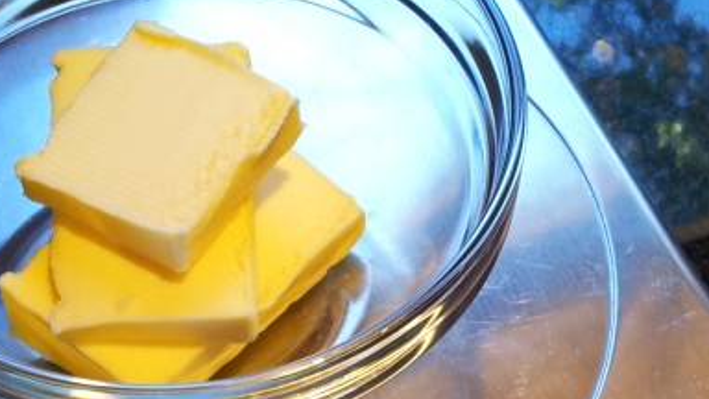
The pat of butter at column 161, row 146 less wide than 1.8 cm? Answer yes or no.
No.

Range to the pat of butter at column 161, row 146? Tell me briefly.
Looks like 35.7 cm.

